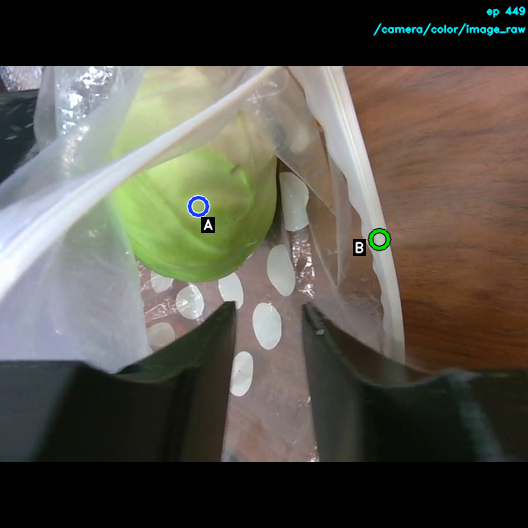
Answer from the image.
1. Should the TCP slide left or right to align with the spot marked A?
left
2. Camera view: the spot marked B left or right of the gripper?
right
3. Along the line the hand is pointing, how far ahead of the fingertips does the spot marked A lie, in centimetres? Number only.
2.0
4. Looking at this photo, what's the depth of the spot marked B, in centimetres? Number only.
13.4
